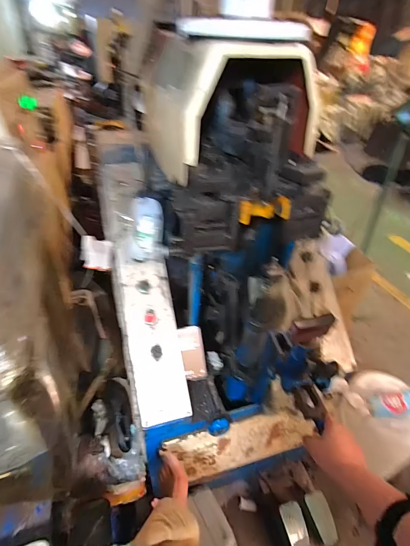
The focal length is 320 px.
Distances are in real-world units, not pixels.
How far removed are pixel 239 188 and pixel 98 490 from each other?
37.78 inches

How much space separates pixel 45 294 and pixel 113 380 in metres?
0.38

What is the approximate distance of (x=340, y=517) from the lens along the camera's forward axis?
1143 millimetres

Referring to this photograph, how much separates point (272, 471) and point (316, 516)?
0.20m

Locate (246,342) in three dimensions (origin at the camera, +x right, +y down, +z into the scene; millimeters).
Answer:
(116, 195, 885)

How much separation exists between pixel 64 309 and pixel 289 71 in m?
0.90

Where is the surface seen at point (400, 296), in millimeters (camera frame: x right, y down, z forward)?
(1356, 164, 2190)

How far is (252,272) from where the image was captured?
3.778ft

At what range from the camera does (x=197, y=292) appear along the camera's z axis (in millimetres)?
837

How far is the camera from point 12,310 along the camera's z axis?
472 mm

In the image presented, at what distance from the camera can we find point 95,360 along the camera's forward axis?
137.0 cm

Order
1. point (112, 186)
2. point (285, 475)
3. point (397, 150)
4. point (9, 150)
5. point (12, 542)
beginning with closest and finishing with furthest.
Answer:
point (12, 542)
point (9, 150)
point (112, 186)
point (285, 475)
point (397, 150)

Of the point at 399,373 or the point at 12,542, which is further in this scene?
the point at 399,373

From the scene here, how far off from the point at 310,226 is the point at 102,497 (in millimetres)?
983

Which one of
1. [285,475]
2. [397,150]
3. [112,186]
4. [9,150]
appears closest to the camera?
[9,150]

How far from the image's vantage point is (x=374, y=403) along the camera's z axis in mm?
1204

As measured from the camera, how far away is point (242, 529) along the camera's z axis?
1.16 meters

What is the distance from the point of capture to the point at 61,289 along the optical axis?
0.96 m

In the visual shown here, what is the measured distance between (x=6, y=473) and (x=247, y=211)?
0.75m

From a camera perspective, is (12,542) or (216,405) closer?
(12,542)

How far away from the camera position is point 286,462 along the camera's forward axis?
1.28 m

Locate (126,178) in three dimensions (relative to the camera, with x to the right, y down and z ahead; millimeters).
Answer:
(-227, -274, 914)

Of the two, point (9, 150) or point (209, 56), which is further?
point (9, 150)
